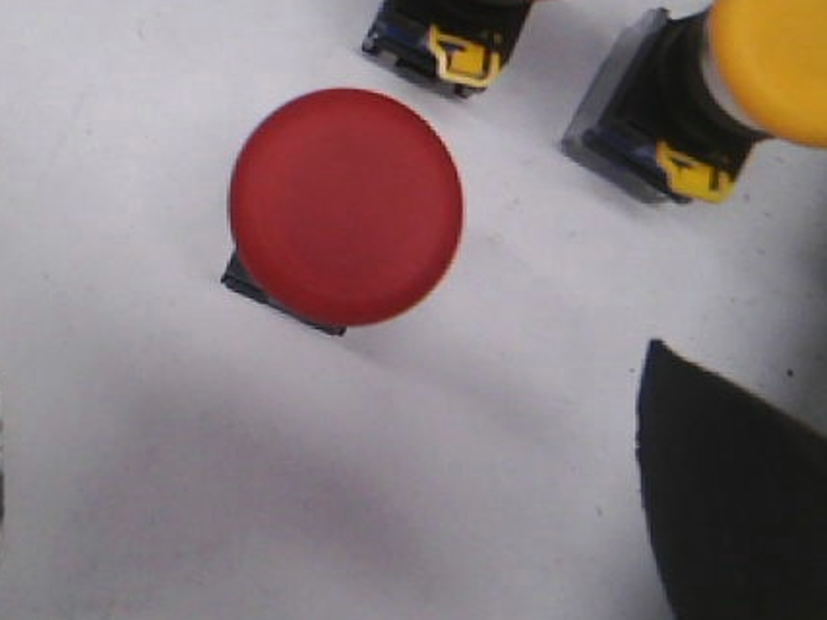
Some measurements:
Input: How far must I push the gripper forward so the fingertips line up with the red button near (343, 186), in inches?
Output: 1.8 in
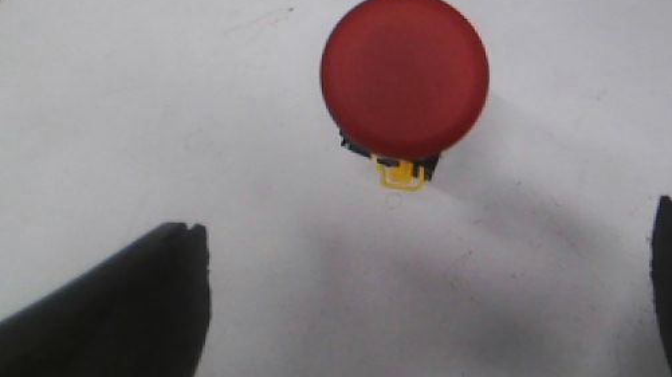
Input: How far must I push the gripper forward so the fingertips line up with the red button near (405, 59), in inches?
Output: 1.8 in
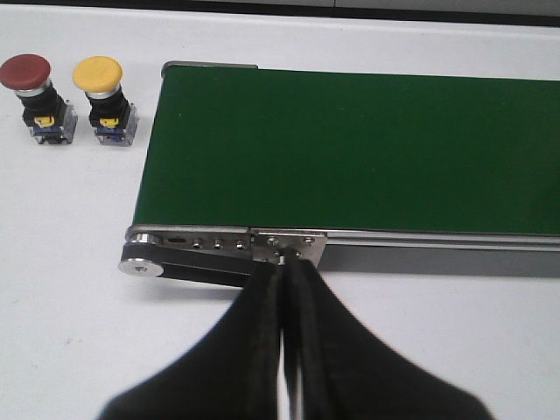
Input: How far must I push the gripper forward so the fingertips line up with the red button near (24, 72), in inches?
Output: 10.1 in
